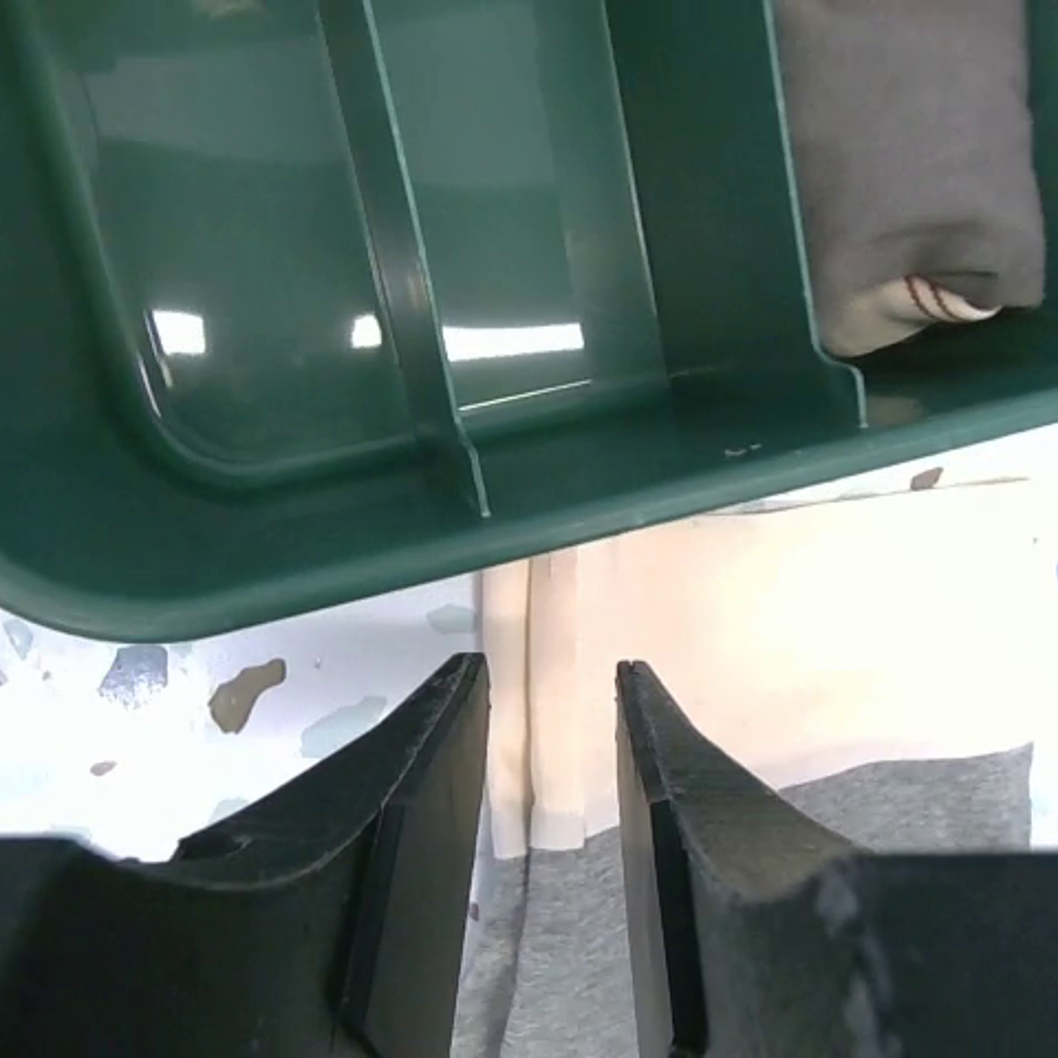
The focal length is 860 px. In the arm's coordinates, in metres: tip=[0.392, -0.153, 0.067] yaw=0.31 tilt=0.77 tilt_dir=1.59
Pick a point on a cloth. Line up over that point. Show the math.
Cloth: at (904, 89)
Where the gripper would land: (500, 617)
Gap right in the picture: about 0.056 m
Gap up in the picture: about 0.097 m
Picture right, in the arm's axes = (cos(yaw), sin(yaw)) = (cos(0.31), sin(0.31)) = (0.952, 0.305)
Picture up, in the arm's axes = (-sin(yaw), cos(yaw)) = (-0.305, 0.952)
Move = gap right * picture right + gap up * picture up = 0.056 * (0.952, 0.305) + 0.097 * (-0.305, 0.952) = (0.024, 0.109) m
Target = tip + move = (0.392, -0.153) + (0.024, 0.109) = (0.416, -0.044) m
Distance to move = sqrt(0.024^2 + 0.109^2) = 0.112 m
Lined up to begin with (within 0.02 m)? 0.112 >= 0.02, so no
